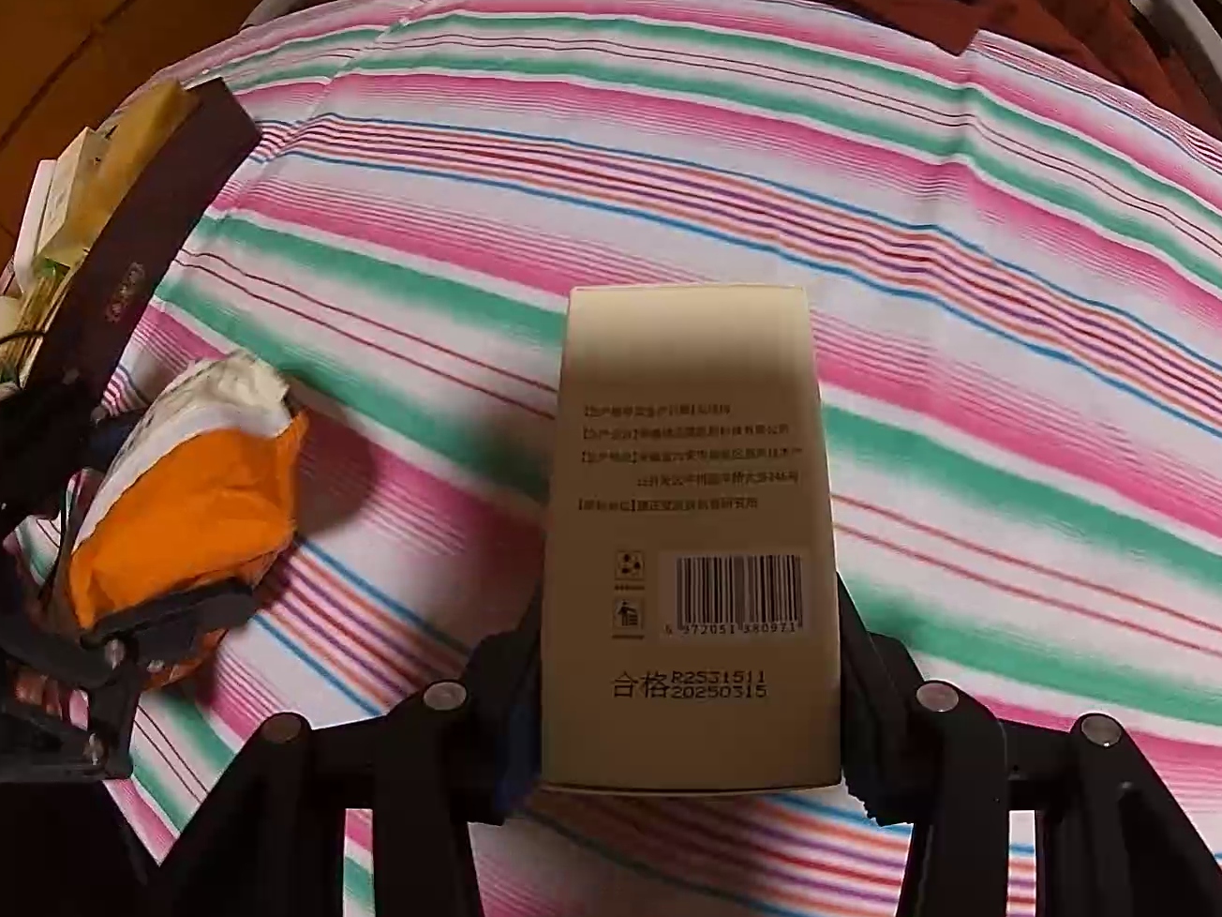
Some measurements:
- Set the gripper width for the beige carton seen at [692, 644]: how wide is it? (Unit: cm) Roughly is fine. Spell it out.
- Five centimetres.
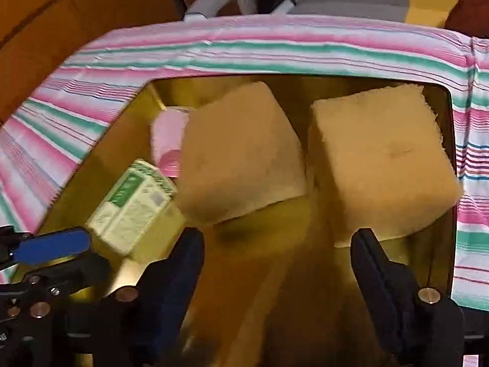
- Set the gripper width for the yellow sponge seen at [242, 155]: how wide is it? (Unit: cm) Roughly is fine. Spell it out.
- Eight centimetres.
